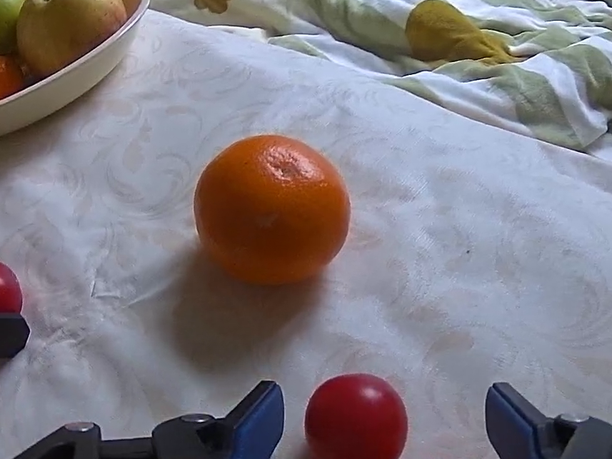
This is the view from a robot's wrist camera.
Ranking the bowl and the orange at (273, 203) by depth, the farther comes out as the bowl.
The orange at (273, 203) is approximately 5.6 cm in width.
